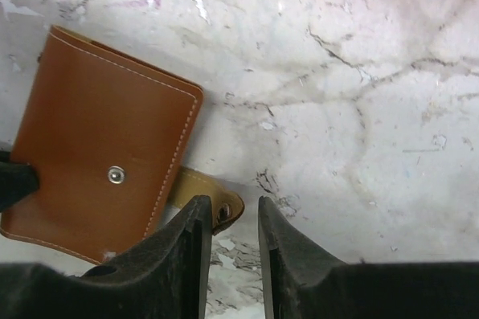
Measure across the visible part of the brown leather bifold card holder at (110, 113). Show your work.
Physical size ≈ 10.5 cm
Edges: (20, 128), (236, 194)
Apparent size = √((236 − 20)² + (194 − 128)²) = 226 px
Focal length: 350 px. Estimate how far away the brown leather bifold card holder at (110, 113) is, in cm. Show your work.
Distance = focal length × physical size ÷ apparent size = 350 × 10.5 ÷ 226 = 16.3 cm
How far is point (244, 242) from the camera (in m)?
0.186
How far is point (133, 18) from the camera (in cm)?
16.0
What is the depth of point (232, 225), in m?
0.184
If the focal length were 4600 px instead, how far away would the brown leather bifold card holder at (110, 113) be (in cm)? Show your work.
Distance = focal length × physical size ÷ apparent size = 4600 × 10.5 ÷ 226 = 213.7 cm
